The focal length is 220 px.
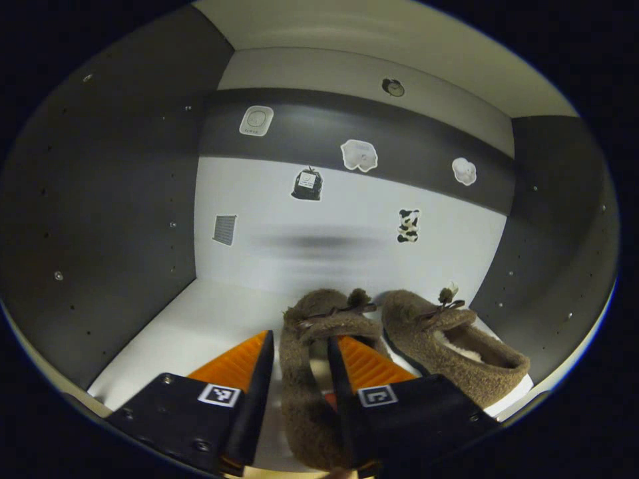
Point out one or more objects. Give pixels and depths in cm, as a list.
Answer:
- white shelf (190, 332): 17.7 cm

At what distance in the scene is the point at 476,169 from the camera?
0.766ft

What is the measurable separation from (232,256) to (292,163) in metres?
0.163

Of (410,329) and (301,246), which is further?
(301,246)

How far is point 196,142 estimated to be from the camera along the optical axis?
0.209 m

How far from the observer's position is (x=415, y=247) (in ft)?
0.907

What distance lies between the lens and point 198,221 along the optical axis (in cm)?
25.8

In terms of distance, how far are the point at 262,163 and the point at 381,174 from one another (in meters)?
0.143

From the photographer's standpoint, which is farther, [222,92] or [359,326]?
[222,92]

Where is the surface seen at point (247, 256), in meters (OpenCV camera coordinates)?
(-0.099, 0.026, 0.279)

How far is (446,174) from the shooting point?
0.782ft

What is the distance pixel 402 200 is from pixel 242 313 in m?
0.257

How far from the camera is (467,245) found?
0.912ft

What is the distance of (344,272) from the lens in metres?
0.289

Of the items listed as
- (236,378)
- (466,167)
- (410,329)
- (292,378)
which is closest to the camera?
(236,378)

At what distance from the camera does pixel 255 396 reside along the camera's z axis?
6.2 centimetres

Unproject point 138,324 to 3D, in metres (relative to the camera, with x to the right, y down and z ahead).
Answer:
(-0.188, 0.102, 0.144)

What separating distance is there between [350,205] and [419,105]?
0.189m
